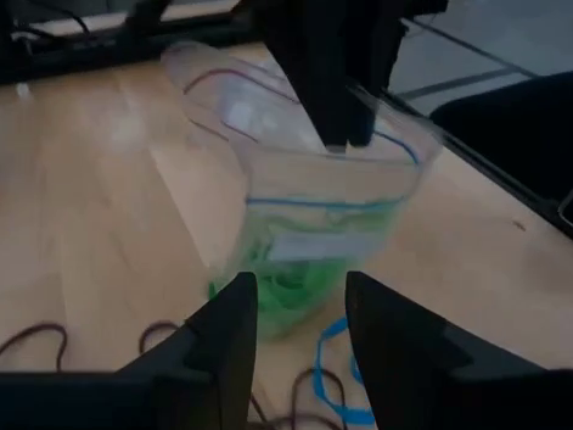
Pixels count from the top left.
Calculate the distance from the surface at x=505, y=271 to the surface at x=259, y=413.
0.185 meters
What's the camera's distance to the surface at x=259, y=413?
0.191 meters
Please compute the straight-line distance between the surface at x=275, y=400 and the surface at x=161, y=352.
0.152 meters
